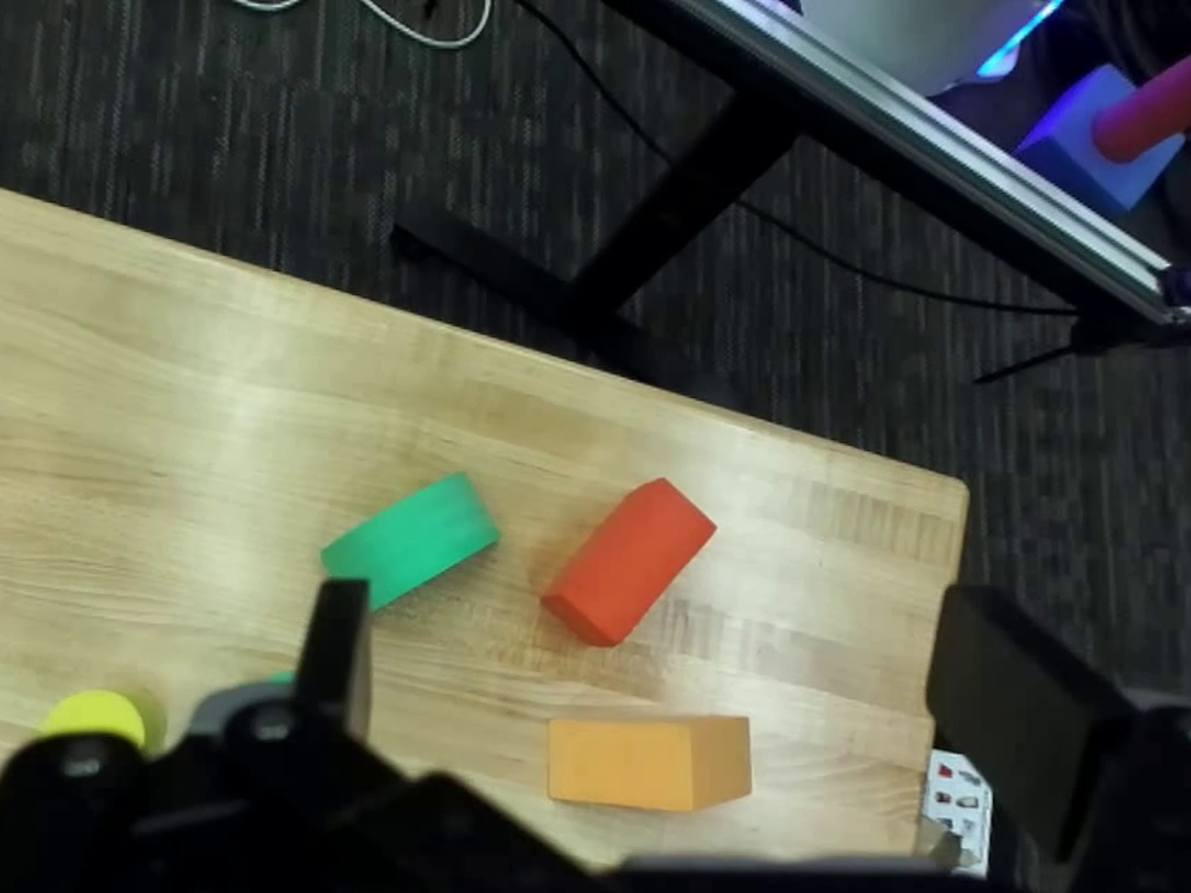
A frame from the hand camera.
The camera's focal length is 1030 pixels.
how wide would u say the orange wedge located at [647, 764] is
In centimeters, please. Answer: 4.1
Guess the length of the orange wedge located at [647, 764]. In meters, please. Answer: 0.099
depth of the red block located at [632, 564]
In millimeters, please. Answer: 469
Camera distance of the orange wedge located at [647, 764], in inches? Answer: 18.2
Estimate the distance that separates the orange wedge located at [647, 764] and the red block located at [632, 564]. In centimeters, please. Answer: 8.9
